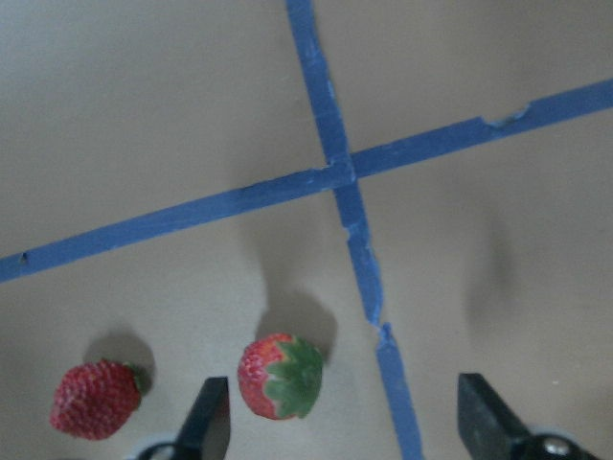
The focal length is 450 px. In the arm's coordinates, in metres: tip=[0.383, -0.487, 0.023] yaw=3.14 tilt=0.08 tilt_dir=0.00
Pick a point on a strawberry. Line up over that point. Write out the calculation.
Strawberry: at (280, 366)
Spot straight below the gripper: (342, 365)
Offset right in the image: about -0.022 m
Offset up in the image: about 0.009 m
Image right, in the arm's axes = (cos(yaw), sin(yaw)) = (cos(3.14), sin(3.14)) = (-1.000, 0.002)
Image up, in the arm's axes = (-sin(yaw), cos(yaw)) = (-0.002, -1.000)
Move = offset right * image right + offset up * image up = -0.022 * (-1.000, 0.002) + 0.009 * (-0.002, -1.000) = (0.022, -0.009) m
New position = tip + move = (0.383, -0.487) + (0.022, -0.009) = (0.405, -0.496) m
Distance to move = sqrt(0.022^2 + (-0.009)^2) = 0.024 m
Already lined up (within 0.02 m)? 0.024 >= 0.02, so no
